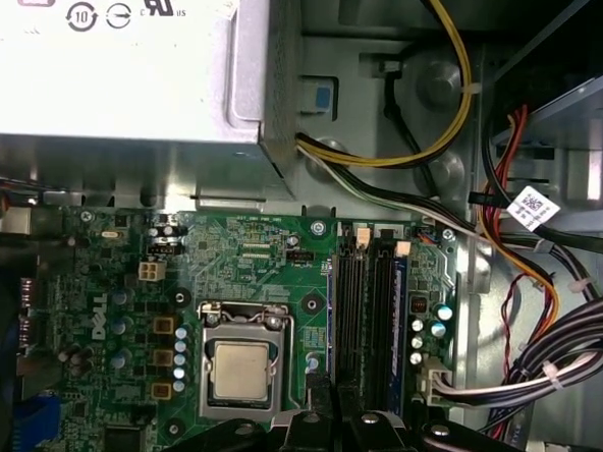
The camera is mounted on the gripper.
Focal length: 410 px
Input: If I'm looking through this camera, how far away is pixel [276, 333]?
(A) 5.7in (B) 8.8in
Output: B
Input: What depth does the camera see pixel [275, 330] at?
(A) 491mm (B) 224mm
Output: B
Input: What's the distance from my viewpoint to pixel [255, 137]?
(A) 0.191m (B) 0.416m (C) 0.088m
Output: C
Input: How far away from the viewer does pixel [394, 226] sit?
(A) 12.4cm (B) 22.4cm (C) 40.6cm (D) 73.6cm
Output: B
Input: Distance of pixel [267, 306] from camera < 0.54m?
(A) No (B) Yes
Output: B
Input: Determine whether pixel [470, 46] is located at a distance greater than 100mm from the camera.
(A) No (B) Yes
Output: B
